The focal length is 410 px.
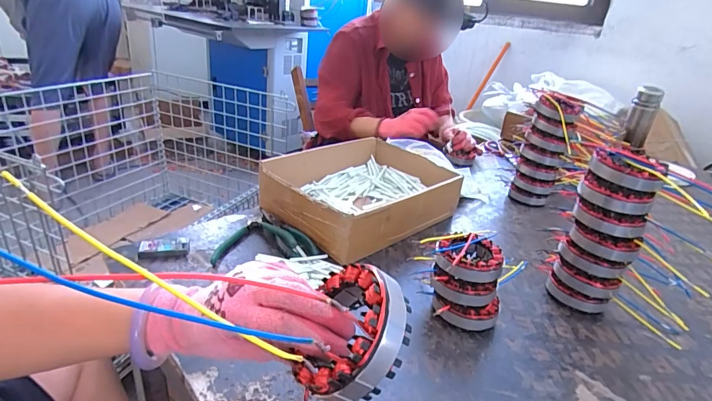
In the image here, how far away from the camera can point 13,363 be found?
1.042 ft

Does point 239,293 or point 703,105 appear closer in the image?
point 239,293

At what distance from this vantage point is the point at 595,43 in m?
1.741

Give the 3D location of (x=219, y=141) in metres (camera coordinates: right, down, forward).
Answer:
(-0.513, -0.223, 1.551)

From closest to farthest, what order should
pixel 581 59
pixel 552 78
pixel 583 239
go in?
pixel 583 239
pixel 552 78
pixel 581 59

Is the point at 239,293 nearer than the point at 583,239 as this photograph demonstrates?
Yes

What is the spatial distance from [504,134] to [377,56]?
1.641ft

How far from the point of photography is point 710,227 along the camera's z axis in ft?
2.882

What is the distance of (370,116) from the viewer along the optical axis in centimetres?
112.3

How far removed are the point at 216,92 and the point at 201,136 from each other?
0.220 metres

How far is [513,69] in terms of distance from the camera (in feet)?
6.407

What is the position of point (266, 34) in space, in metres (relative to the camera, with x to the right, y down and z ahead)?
(-0.419, -0.780, 1.921)

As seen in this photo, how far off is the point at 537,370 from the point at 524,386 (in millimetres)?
33

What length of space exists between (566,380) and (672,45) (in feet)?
5.540

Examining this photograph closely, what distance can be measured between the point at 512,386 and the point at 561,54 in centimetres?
175.7

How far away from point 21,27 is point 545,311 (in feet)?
6.606

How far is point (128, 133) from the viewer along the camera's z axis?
1.520 meters

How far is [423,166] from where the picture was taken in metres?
0.869

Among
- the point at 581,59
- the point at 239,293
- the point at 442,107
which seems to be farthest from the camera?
the point at 581,59

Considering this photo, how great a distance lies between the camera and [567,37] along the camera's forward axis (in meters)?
1.799

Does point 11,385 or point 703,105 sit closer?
point 11,385

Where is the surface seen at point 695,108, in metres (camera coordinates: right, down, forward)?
(1.319, -0.359, 1.600)

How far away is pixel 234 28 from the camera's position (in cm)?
183.9
